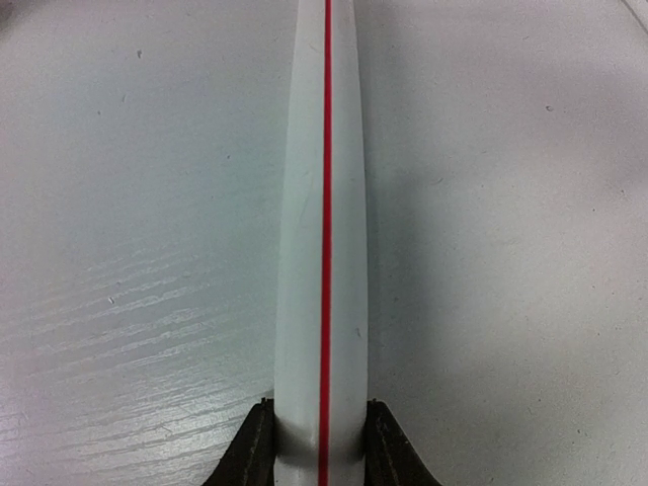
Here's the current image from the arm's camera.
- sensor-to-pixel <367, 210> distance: 12.0 centimetres
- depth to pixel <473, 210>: 12.4 centimetres
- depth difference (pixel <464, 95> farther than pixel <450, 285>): 2.9 centimetres
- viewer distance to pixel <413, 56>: 14.9 centimetres
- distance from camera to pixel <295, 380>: 9.6 centimetres
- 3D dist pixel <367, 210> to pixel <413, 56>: 9.0 centimetres
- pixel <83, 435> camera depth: 9.0 centimetres
